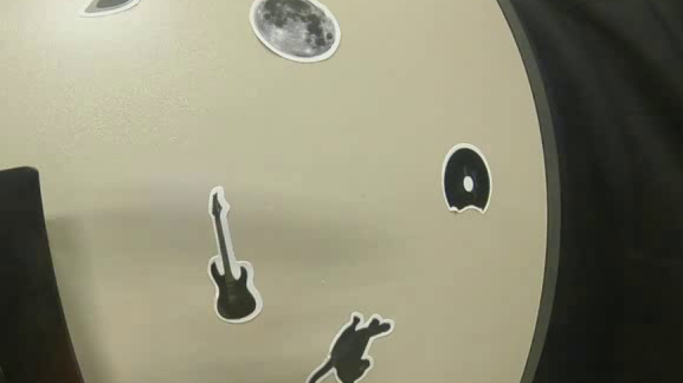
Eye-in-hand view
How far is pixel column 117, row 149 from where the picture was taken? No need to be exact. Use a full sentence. Pixel column 117, row 149 lies at roughly 132 mm from the camera.
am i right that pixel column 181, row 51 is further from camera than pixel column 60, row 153 Yes.
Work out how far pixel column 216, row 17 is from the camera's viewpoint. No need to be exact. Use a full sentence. The estimated depth of pixel column 216, row 17 from the camera is 153 mm.
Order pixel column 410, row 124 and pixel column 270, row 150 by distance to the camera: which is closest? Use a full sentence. Measured from the camera, the closer of pixel column 410, row 124 and pixel column 270, row 150 is pixel column 270, row 150.
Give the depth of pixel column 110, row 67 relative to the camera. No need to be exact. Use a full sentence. In camera coordinates, pixel column 110, row 67 has a depth of 131 mm.
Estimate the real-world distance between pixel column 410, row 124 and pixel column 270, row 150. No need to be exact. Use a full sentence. distance from pixel column 410, row 124 to pixel column 270, row 150 is roughly 81 mm
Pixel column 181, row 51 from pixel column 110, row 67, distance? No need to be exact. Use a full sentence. The Euclidean distance from pixel column 181, row 51 to pixel column 110, row 67 measures 32 mm.
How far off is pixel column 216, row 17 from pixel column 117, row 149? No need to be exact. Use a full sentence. The actual distance between pixel column 117, row 149 and pixel column 216, row 17 is close to 85 mm.
